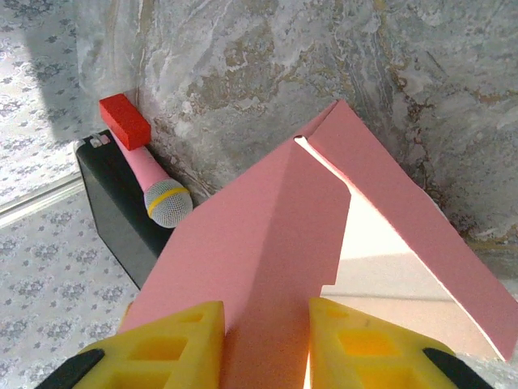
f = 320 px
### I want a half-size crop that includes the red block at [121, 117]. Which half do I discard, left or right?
right

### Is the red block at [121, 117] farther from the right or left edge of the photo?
right

